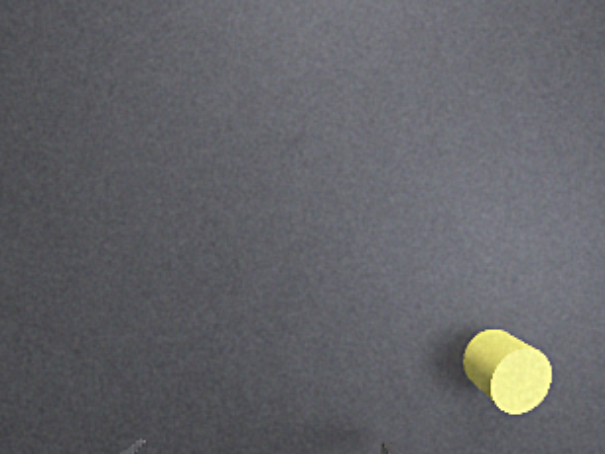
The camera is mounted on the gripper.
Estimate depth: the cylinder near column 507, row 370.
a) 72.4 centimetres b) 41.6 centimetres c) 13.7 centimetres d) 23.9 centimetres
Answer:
c) 13.7 centimetres
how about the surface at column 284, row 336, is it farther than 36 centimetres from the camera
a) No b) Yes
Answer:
a) No
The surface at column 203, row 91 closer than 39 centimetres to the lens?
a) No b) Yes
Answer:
b) Yes
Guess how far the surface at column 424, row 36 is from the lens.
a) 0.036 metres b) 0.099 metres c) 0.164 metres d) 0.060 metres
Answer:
c) 0.164 metres
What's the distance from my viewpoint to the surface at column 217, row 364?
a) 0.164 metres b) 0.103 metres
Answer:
a) 0.164 metres
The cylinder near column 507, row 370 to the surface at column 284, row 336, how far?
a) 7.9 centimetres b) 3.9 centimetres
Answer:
a) 7.9 centimetres
